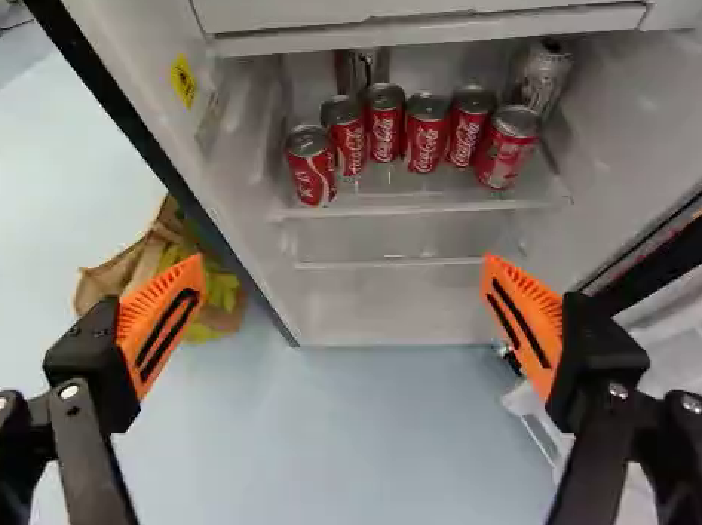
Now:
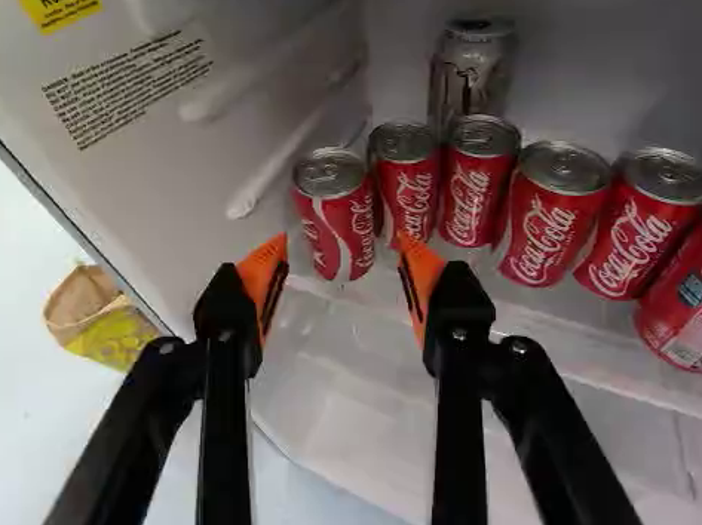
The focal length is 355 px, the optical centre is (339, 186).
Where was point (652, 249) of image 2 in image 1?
[474, 138]
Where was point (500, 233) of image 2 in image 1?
[405, 149]
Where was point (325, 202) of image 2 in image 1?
[314, 157]
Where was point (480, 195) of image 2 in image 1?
[390, 130]
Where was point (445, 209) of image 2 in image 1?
[371, 144]
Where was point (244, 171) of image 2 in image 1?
[252, 153]
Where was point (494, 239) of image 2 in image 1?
[402, 153]
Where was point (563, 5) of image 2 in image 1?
out of view
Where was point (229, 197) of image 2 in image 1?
[251, 171]
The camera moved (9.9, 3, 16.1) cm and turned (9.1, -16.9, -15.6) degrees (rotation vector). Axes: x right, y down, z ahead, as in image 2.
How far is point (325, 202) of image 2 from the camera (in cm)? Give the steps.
Same point in image 1: (314, 157)
Lens distortion: small
Corrected for the turn = (314, 157) rotated by (-9.1, 16.9, 15.6) degrees = (420, 222)
Parallax in x = 420 − 325 = 95 px
Pixels from centre = 420 − 339 = 81 px
Depth = (focal length × move right − pixels from centre × move ahead) / parallax = (355 × 9.9 − 81 × 16.1) / 95 = (3514.5 − 1304.1) / 95 = 2210.4 / 95 = 23.3 cm
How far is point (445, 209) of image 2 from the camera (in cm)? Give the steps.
Same point in image 1: (371, 144)
Lens distortion: small
Corrected for the turn = (371, 144) rotated by (-9.1, 16.9, 15.6) degrees = (485, 225)
Parallax in x = 485 − 445 = 40 px
Pixels from centre = 485 − 339 = 146 px
Depth = (focal length × move right − pixels from centre × move ahead) / parallax = (355 × 9.9 − 146 × 16.1) / 40 = (3514.5 − 2350.6) / 40 = 1163.9 / 40 = 29.1 cm
